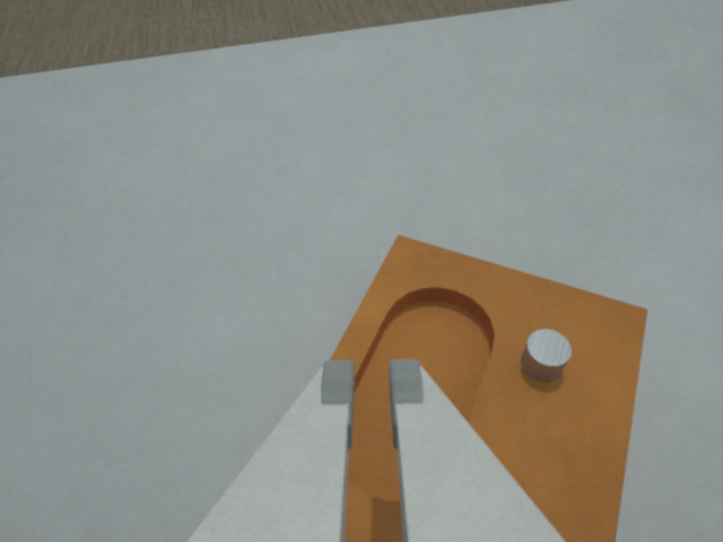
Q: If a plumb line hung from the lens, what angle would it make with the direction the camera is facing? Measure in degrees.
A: 40°
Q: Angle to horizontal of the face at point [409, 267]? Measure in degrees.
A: 0°
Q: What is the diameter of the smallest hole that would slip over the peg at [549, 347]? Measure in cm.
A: 1.5 cm
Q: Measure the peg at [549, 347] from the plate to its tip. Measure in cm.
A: 1.2 cm
